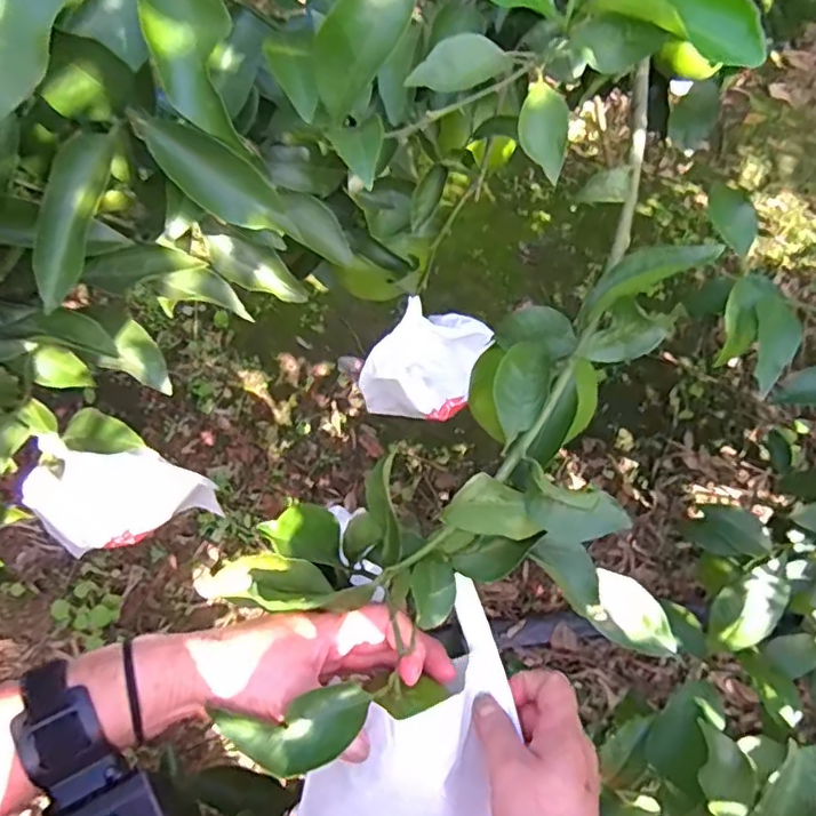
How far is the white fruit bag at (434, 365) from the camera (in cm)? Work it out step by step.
Opposite edges: (418, 296), (369, 412)
True span ≈ 9.5 cm
Apparent span = √((418 - 369)² + (412 - 296)²) = 126 px
Focal length ≈ 670 px
Distance = focal length × true span / apparent span = 670 × 9.5 / 126 = 50.5 cm
